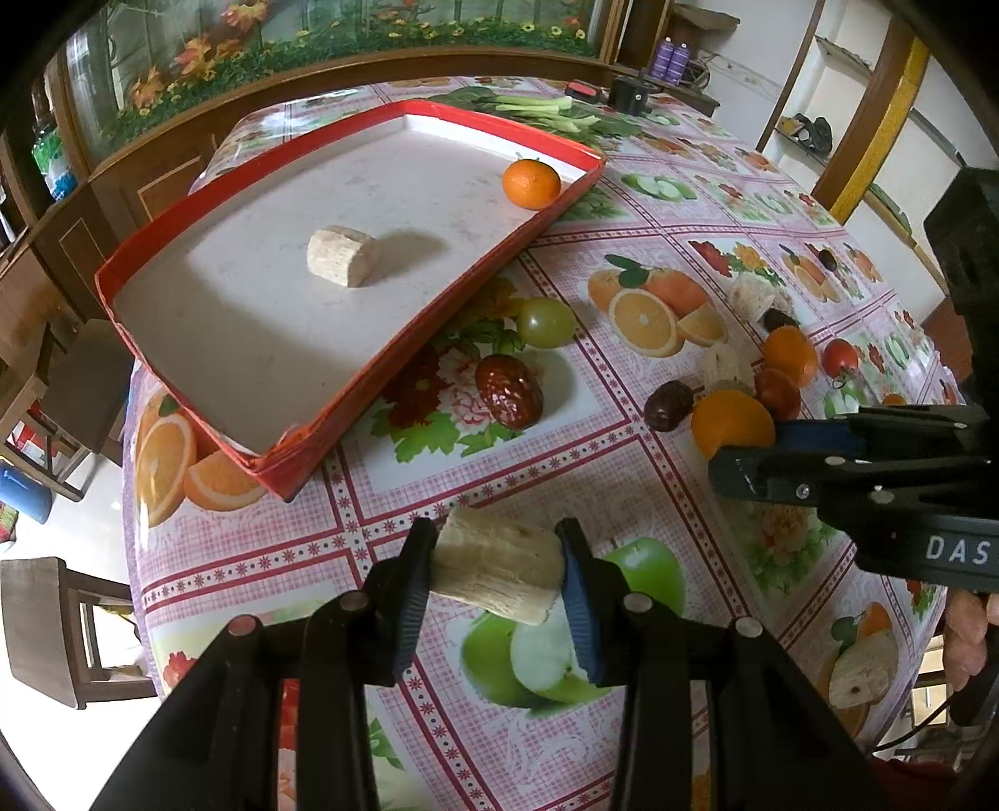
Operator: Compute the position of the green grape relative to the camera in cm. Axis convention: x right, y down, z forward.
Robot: [2.2, -4.4, 15.2]
